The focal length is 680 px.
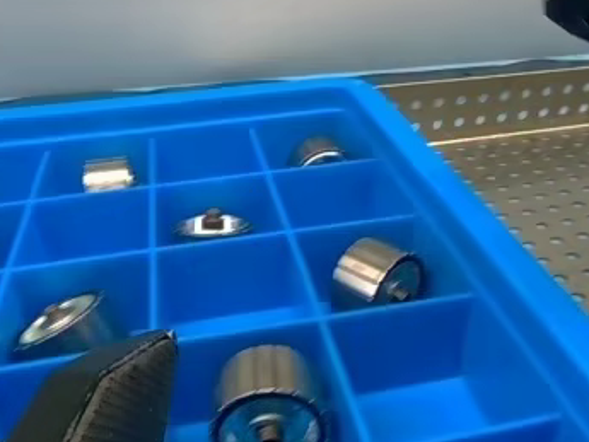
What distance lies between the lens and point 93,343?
23.1cm

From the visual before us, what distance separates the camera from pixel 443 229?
0.808ft

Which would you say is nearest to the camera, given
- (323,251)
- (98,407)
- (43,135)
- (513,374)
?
(98,407)

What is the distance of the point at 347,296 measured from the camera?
24.6 centimetres

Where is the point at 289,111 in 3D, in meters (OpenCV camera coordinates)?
(-0.002, -0.058, 0.362)

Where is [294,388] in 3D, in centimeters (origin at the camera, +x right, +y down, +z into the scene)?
(0.0, 4.8, 19.2)

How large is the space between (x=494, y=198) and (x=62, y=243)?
23.1 centimetres

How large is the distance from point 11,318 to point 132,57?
1.006 ft

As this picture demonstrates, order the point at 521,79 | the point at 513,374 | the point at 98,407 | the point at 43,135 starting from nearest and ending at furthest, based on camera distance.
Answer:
the point at 98,407
the point at 513,374
the point at 43,135
the point at 521,79

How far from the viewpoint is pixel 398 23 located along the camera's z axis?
1.712ft

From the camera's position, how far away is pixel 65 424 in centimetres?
7.1

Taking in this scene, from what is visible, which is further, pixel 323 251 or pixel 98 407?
pixel 323 251

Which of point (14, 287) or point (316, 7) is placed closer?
point (14, 287)

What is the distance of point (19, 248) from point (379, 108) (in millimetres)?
176

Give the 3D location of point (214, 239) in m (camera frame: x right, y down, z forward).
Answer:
(-0.032, 0.008, 0.278)

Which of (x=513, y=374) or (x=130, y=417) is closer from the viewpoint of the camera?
(x=130, y=417)

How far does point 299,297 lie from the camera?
0.25 meters

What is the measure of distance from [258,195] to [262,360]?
117 mm

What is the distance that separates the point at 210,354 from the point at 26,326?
73 millimetres

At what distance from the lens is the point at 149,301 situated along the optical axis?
0.819 feet

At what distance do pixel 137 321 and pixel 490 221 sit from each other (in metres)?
0.13

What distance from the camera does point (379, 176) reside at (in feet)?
1.02

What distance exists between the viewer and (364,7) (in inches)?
20.07
